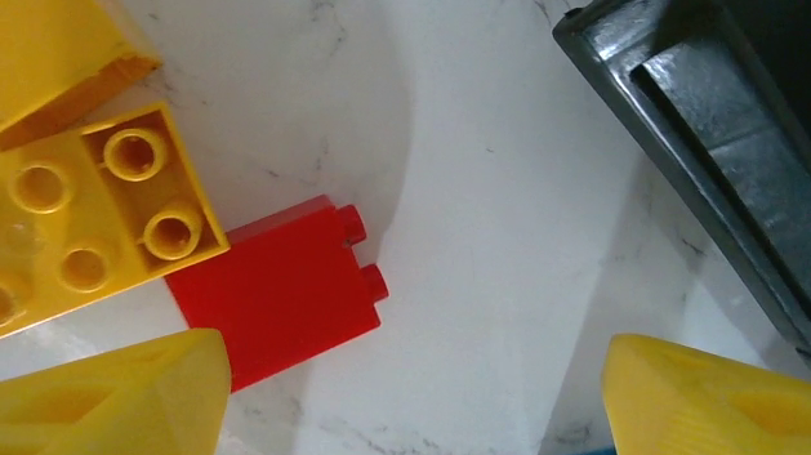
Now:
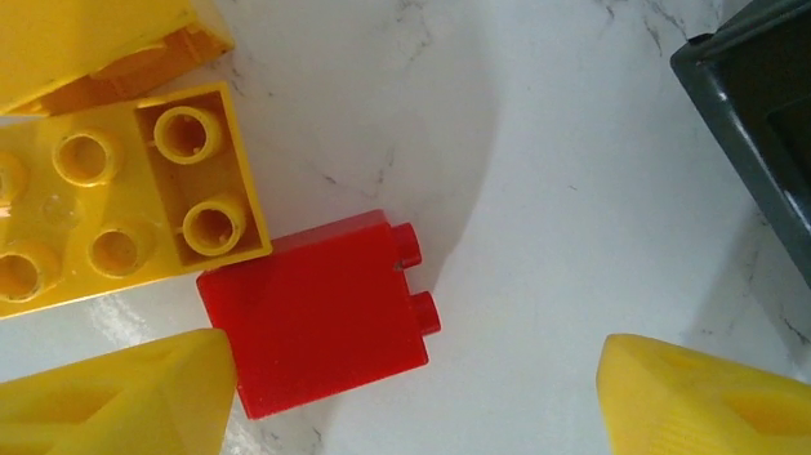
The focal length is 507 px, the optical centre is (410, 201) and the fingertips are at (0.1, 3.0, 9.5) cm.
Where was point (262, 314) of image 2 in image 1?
[229, 304]
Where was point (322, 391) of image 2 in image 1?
[290, 361]
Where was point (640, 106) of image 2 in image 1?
[538, 72]
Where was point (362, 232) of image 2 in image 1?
[310, 217]
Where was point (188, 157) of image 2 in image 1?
[140, 174]
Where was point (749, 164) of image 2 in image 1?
[631, 117]
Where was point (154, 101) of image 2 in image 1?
[98, 126]
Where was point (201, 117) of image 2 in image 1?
[147, 136]
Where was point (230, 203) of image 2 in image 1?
[184, 210]
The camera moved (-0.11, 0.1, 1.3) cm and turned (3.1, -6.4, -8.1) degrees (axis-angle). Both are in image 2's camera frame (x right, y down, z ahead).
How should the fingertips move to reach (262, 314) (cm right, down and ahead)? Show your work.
Same point in image 1: (229, 304)
Lens distortion: small
Corrected for the turn = (229, 304) rotated by (-3.1, 6.4, 8.1) degrees = (275, 307)
Parallax in x = 275 - 262 = 13 px
Pixels from centre = 275 - 410 = -135 px
Depth = (focal length * move right - pixels from centre * move ahead) / parallax = (507 * (-0.11) - (-135) * 1.3) / 13 = (-55.77 - (-175.5)) / 13 = 119.73 / 13 = 9.2 cm
Right of the camera = (x - centre x) * depth / focal length = (262 - 410) * 9.2 / 507 = -2.7 cm
Down from the camera = (y - centre y) * depth / focal length = (314 - 201) * 9.2 / 507 = 2.1 cm
From the fingertips = (right, down, depth) - fingertips = (-2.7, 2.1, 9.2) - (0.1, 3.0, 9.5) = (-2.8, -0.9, -0.3) cm
Between the fingers? maybe
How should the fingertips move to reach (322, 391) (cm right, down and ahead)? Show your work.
Same point in image 1: (290, 361)
Lens distortion: small
Corrected for the turn = (290, 361) rotated by (-3.1, 6.4, 8.1) degrees = (324, 373)
Parallax in y = 373 - 391 = -18 px
Pixels from centre = 373 - 201 = 172 px
Depth = (focal length * move down - pixels from centre * move ahead) / parallax = (507 * 0.1 - 172 * 1.3) / (-18) = (50.7 - 223.6) / (-18) = -172.9 / (-18) = 9.6 cm
Right of the camera = (x - centre x) * depth / focal length = (322 - 410) * 9.6 / 507 = -1.7 cm
Down from the camera = (y - centre y) * depth / focal length = (391 - 201) * 9.6 / 507 = 3.6 cm
From the fingertips = (right, down, depth) - fingertips = (-1.7, 3.6, 9.6) - (0.1, 3.0, 9.5) = (-1.8, 0.6, 0.1) cm
Between the fingers? yes
